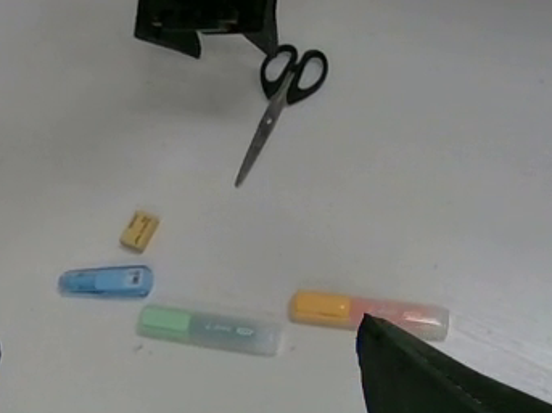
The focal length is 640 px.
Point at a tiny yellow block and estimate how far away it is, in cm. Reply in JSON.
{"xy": [135, 238], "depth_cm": 56.2}
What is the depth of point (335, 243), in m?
0.528
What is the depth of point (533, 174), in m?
0.512
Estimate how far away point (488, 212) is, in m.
0.507
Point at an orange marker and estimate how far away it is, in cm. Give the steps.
Location: (332, 310)
Endpoints: (290, 304), (448, 325)
Apparent span = sqrt((448 - 290)**2 + (325 - 304)**2) = 159 px
True span ~ 11.9 cm
Distance from the camera = focal length * true span / apparent span = 640 * 11.9 / 159 = 47.9 cm
